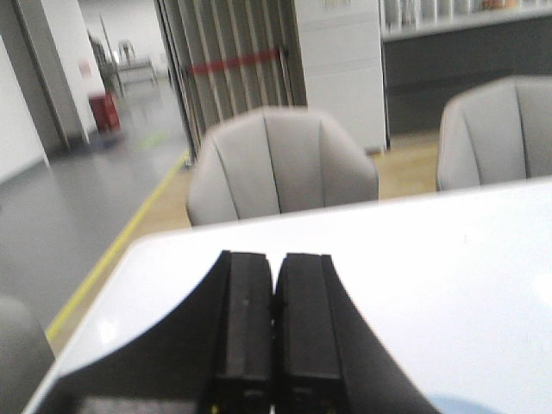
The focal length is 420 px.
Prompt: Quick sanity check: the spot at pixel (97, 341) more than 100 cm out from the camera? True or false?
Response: false

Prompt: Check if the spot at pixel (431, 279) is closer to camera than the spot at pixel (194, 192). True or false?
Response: true

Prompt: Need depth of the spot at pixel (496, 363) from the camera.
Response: approx. 47 cm

